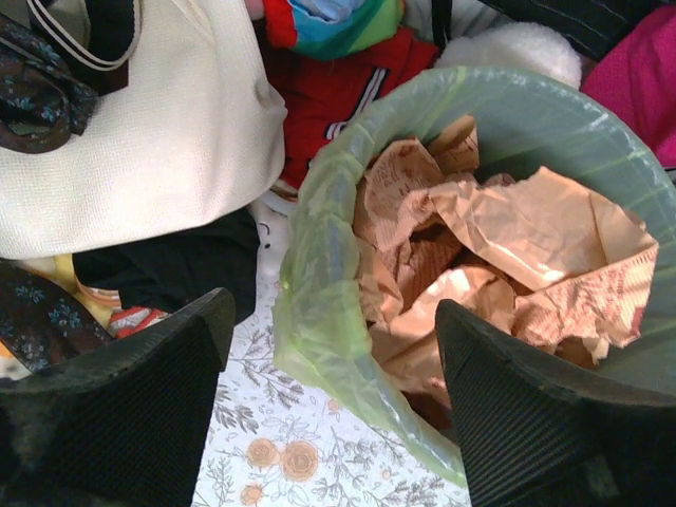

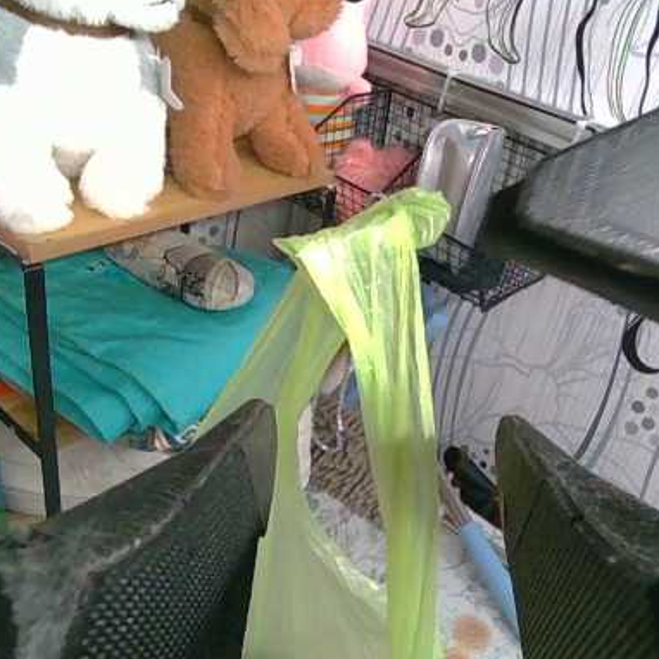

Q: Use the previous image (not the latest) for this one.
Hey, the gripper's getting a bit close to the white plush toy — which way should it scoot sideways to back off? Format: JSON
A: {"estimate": "left"}
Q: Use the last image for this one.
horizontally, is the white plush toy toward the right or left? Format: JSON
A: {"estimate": "left"}
